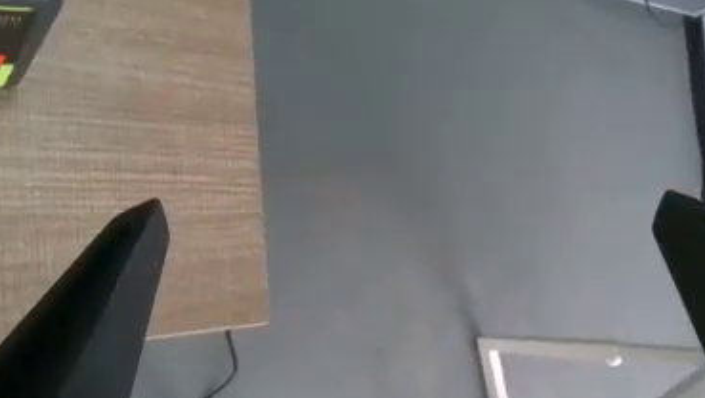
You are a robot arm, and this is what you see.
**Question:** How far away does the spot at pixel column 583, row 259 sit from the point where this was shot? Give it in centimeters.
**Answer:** Its depth is about 183.5 centimeters.

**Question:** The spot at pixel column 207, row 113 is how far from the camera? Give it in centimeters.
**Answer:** The depth is 32.8 centimeters.

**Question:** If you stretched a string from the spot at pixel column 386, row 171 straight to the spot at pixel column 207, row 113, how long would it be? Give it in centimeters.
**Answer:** Looks like 105.9 centimeters.

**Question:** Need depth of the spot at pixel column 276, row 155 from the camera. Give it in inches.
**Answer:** 47.4 inches, roughly.

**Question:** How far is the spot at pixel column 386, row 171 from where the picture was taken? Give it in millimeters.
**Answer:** The spot at pixel column 386, row 171 sits about 1377 millimeters away.

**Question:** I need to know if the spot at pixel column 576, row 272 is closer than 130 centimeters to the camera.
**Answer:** no

